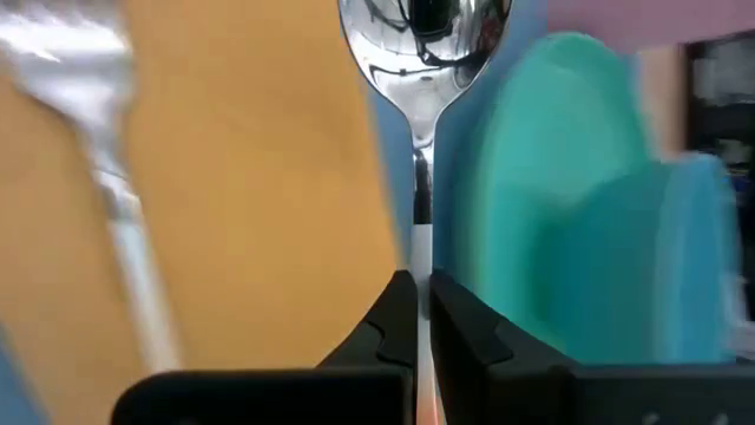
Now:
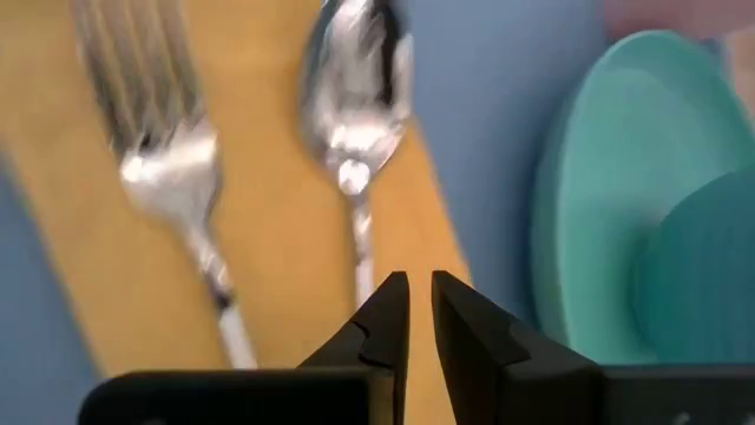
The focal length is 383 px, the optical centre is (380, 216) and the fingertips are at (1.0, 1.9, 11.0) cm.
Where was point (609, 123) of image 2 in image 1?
[538, 113]
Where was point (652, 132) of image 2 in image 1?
[573, 128]
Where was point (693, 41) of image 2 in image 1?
[612, 50]
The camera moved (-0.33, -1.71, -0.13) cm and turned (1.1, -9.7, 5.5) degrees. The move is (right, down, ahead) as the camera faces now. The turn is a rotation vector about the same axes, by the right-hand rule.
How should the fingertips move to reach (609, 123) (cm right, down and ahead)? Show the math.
Same point in image 1: (538, 113)
Lens distortion: small
With the camera's turn undone = (538, 113) rotated by (-1.1, 9.7, -5.5) degrees = (607, 93)
Disparity in y = 93 - 123 = -30 px
Pixels from centre = 93 - 216 = -123 px
Depth = (focal length · move down - pixels from centre · move ahead) / disparity = (383 · (-1.71) - (-123) · (-0.13)) / (-30) = (-654.93 - 15.99) / (-30) = -670.92 / (-30) = 22.4 cm
Right of the camera = (x - centre x) · depth / focal length = (609 - 380) · 22.4 / 383 = 13.4 cm
Down from the camera = (y - centre y) · depth / focal length = (123 - 216) · 22.4 / 383 = -5.4 cm
Offset = (right, down, depth) - fingertips = (13.4, -5.4, 22.4) - (1.0, 1.9, 11.0) = (12.4, -7.3, 11.4) cm
Between the fingers? no
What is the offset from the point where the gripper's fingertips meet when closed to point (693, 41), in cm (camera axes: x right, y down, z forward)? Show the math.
Same point in image 1: (612, 50)
Lens distortion: small
With the camera's turn undone = (612, 50) rotated by (-1.1, 9.7, -5.5) degrees = (689, 11)
Disparity in y = 11 - 41 = -30 px
Pixels from centre = 11 - 216 = -205 px
Depth = (focal length · move down - pixels from centre · move ahead) / disparity = (383 · (-1.71) - (-205) · (-0.13)) / (-30) = (-654.93 - 26.65) / (-30) = -681.58 / (-30) = 22.7 cm
Right of the camera ≈ 18.8 cm
Down from the camera ≈ -10.5 cm
Offset = (right, down, depth) - fingertips = (18.8, -10.5, 22.7) - (1.0, 1.9, 11.0) = (17.8, -12.4, 11.7) cm
Between the fingers? no
